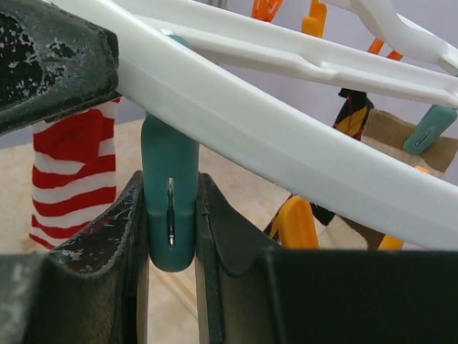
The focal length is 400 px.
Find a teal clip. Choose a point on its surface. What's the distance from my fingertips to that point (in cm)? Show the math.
Where the fingertips would meet: at (177, 181), depth ~ 14.9 cm
Teal clip: at (169, 149), depth ~ 10.4 cm
Ahead = object depth - fingertip depth = 10.4 - 14.9 = -4.5 cm
Right of the fingertips ~ -0.1 cm
Down from the fingertips ~ -1.5 cm
Distance = sqrt(ahead**2 + right**2 + down**2) = sqrt((-4.5)**2 + (-0.1)**2 + (-1.5)**2) = 4.7 cm
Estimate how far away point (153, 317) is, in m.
0.52
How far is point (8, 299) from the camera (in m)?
0.03
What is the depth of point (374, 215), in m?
0.09
